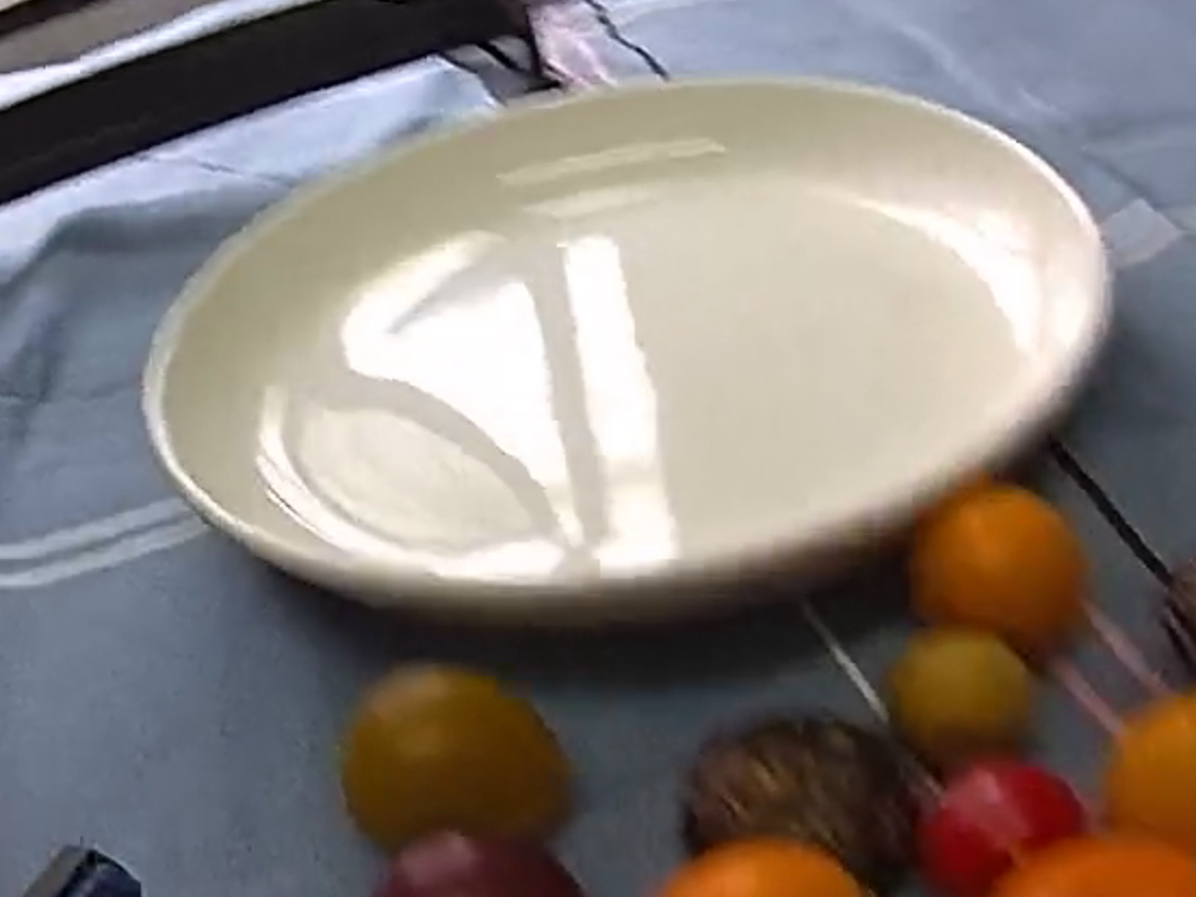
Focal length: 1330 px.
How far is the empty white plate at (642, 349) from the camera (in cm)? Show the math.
True size ≈ 24.4 cm
Edge pixels: (147, 431), (1113, 270)
Size in the image = sqrt((1113 - 147)^2 + (431 - 270)^2) = 979 px
Depth = focal length * true size / size in the image = 1330 * 24.4 / 979 = 33.1 cm
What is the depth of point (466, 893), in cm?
19.7
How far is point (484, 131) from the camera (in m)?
0.44
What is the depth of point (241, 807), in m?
0.26
